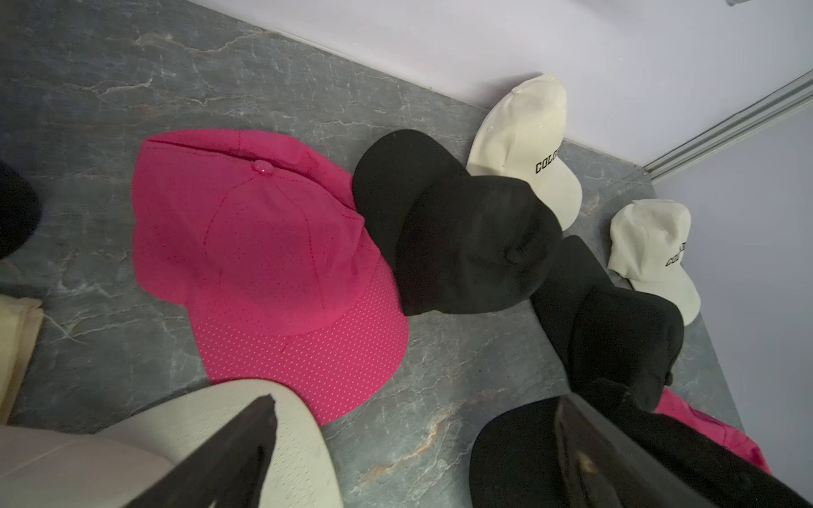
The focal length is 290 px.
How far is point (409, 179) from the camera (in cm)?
32.9
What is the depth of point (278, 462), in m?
0.206
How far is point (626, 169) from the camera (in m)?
0.622
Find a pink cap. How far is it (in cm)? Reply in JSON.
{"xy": [255, 247], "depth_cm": 22.0}
